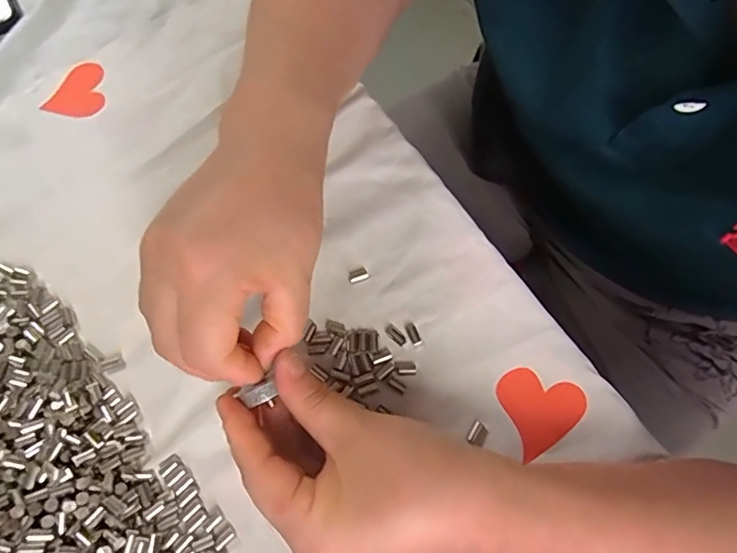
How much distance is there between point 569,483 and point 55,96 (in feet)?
1.255

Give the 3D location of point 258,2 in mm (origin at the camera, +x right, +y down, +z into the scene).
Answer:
(-64, -158, 297)

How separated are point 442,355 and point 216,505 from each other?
0.463ft

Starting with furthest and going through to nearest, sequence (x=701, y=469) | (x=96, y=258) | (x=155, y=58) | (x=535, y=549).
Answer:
(x=155, y=58) > (x=96, y=258) > (x=701, y=469) > (x=535, y=549)

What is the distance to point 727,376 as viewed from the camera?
0.417 m

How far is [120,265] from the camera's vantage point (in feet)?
1.016

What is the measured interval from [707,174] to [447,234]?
130mm

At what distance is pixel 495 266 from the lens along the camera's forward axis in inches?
11.81

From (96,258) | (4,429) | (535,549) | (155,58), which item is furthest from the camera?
(155,58)

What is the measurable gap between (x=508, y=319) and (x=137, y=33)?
0.316 m

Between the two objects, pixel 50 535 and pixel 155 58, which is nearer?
pixel 50 535

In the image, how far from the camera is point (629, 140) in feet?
0.813

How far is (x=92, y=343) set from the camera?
29.3 cm

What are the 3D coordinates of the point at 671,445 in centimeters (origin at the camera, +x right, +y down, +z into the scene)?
(24.2, 13.5, 41.7)

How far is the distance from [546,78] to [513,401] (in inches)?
6.68

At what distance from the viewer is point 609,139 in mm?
260

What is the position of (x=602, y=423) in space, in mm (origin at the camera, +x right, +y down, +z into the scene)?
(123, 77, 273)

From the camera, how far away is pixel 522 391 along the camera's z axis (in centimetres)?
27.7

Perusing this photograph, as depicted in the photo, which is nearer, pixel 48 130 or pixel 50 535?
pixel 50 535

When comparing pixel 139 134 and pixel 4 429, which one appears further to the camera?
pixel 139 134

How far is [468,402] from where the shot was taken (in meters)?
0.275

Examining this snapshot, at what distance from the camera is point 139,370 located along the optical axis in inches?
11.30

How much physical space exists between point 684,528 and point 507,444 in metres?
0.083
